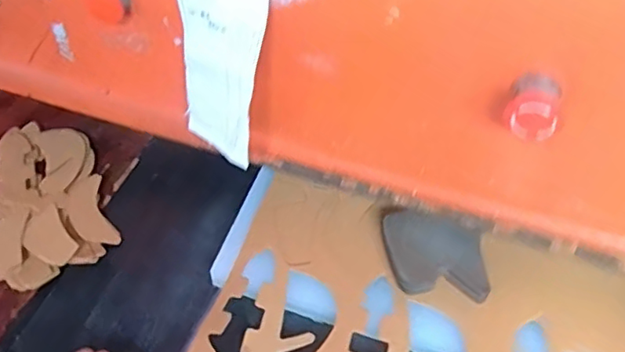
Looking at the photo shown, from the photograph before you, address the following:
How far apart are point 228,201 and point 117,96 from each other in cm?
16.5

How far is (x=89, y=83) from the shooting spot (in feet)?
2.000

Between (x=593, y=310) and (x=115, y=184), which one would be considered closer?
(x=593, y=310)

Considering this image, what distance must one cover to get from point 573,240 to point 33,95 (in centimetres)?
57.6

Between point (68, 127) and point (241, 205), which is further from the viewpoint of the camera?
point (68, 127)

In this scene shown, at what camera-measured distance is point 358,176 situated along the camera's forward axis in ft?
1.805

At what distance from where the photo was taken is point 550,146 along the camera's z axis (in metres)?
0.460

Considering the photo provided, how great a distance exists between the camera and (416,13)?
415 mm

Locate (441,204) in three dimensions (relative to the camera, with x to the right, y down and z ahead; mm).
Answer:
(115, 24, 536)

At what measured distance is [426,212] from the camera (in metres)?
0.541

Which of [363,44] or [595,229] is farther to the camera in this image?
[595,229]

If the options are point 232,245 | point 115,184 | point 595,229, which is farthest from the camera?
point 115,184

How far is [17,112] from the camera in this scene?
2.350ft

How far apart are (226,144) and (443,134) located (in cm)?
19.0

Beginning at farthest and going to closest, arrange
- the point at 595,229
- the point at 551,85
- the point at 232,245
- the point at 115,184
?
the point at 115,184 > the point at 232,245 > the point at 595,229 > the point at 551,85

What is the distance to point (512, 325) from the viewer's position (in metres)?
0.520

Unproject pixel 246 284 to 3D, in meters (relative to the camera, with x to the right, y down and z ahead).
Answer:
(-0.062, 0.098, 0.542)

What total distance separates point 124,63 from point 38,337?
0.272 m

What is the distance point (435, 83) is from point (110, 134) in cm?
42.6

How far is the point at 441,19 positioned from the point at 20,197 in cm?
48.2

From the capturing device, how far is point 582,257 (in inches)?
20.16

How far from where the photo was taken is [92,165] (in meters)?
0.664

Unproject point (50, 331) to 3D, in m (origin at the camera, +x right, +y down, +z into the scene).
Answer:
(-0.244, 0.143, 0.540)
